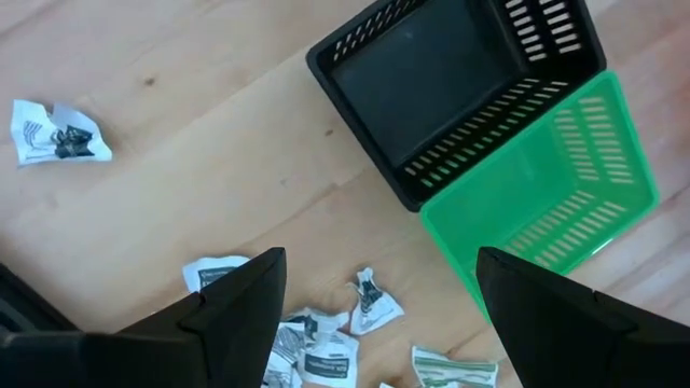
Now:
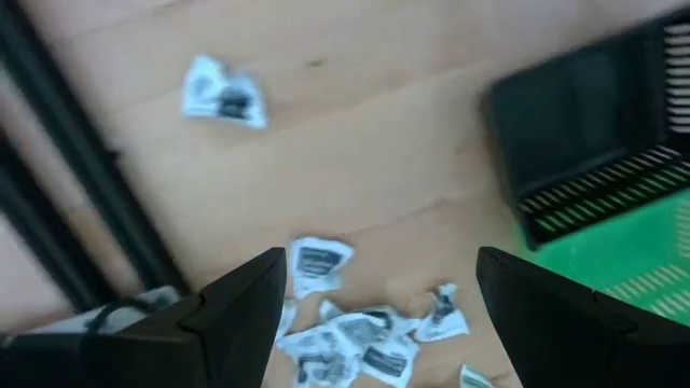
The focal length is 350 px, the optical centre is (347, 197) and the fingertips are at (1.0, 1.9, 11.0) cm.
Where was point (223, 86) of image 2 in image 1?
[54, 127]
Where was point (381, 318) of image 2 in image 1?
[302, 322]
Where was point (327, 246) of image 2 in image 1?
[225, 262]
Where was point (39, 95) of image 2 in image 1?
out of view
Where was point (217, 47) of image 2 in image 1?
[35, 87]
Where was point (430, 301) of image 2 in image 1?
[354, 291]
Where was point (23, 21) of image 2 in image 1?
out of view
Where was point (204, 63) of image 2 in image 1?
[24, 108]
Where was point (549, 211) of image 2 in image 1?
[431, 168]
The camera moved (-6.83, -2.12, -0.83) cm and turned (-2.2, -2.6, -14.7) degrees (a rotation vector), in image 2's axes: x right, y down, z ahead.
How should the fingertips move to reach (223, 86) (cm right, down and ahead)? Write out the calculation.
Same point in image 1: (54, 127)
Lens distortion: small
With the camera's turn undone = (54, 127) rotated by (2.2, 2.6, 14.7) degrees = (105, 47)
Parallax in x = 105 - 223 = -118 px
Pixels from centre = 105 - 347 = -242 px
Depth = (focal length * move right - pixels from centre * move ahead) / parallax = (350 * (-6.83) - (-242) * (-0.83)) / (-118) = (-2390.5 - 200.86) / (-118) = -2591.36 / (-118) = 22.0 cm
Right of the camera = (x - centre x) * depth / focal length = (223 - 347) * 22.0 / 350 = -7.8 cm
Down from the camera = (y - centre y) * depth / focal length = (86 - 197) * 22.0 / 350 = -7.0 cm
Offset = (right, down, depth) - fingertips = (-7.8, -7.0, 22.0) - (1.0, 1.9, 11.0) = (-8.8, -8.9, 11.0) cm
If I closed now, would that point be between the fingertips? no
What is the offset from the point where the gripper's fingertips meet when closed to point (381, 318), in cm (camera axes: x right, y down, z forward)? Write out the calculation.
Same point in image 1: (302, 322)
Lens distortion: small
With the camera's turn undone = (302, 322) rotated by (2.2, 2.6, 14.7) degrees = (290, 293)
Parallax in x = 290 - 381 = -91 px
Pixels from centre = 290 - 347 = -57 px
Depth = (focal length * move right - pixels from centre * move ahead) / parallax = (350 * (-6.83) - (-57) * (-0.83)) / (-91) = (-2390.5 - 47.31) / (-91) = -2437.81 / (-91) = 26.8 cm
Right of the camera = (x - centre x) * depth / focal length = (381 - 347) * 26.8 / 350 = 2.6 cm
Down from the camera = (y - centre y) * depth / focal length = (318 - 197) * 26.8 / 350 = 9.3 cm
Offset = (right, down, depth) - fingertips = (2.6, 9.3, 26.8) - (1.0, 1.9, 11.0) = (1.6, 7.4, 15.8) cm
If I closed now, would that point be between the fingertips? no
